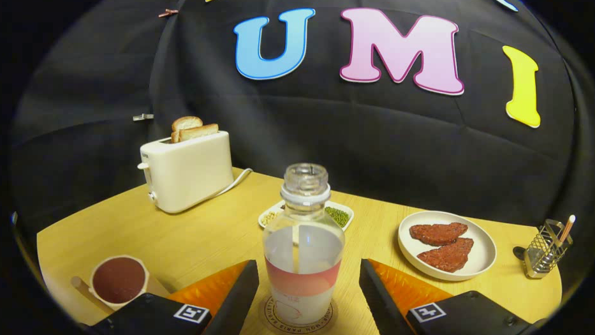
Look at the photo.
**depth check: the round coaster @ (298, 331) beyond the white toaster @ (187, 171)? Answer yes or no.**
no

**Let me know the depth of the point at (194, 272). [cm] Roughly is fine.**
24 cm

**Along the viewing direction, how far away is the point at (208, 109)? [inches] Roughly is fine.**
30 in

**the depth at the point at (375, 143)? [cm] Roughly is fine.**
54 cm

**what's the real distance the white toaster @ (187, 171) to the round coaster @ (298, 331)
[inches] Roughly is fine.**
15 in

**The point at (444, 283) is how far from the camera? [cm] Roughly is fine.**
20 cm

